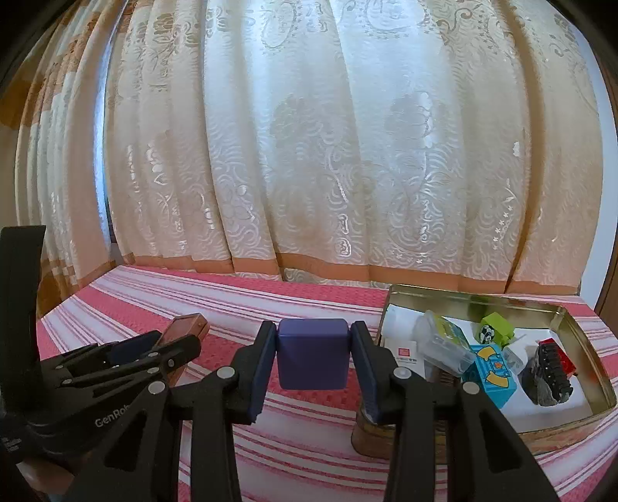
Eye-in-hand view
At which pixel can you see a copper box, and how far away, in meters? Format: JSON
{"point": [189, 324], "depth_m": 0.170}

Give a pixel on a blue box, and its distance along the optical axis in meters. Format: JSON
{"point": [493, 371], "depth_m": 0.152}

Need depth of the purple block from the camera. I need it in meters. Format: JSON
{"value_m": 0.116}

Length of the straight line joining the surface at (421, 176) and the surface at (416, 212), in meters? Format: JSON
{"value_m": 0.054}

